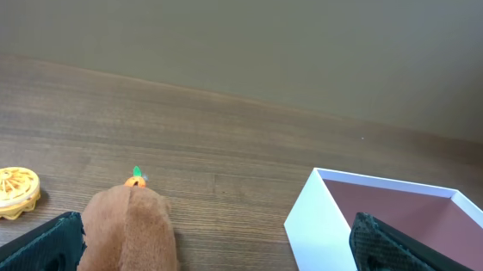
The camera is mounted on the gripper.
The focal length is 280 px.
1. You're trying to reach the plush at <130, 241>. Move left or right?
Going by the photo, left.
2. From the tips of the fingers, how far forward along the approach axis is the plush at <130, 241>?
Approx. 0.063 metres.
